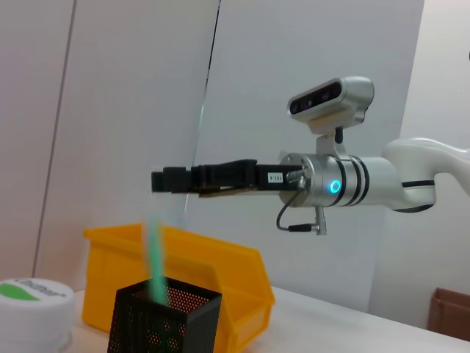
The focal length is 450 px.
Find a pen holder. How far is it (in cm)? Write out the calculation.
Pixel: (149, 326)
Edge pixels: (113, 315), (218, 315)
Size in pixels = 218 − 113 = 105 px
Actual size ≈ 9.3 cm
Depth = focal length × actual size ÷ size in pixels = 450 × 9.3 ÷ 105 = 39.9 cm
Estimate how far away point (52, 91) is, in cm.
56.9
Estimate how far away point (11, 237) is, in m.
0.55
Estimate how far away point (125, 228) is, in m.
0.61
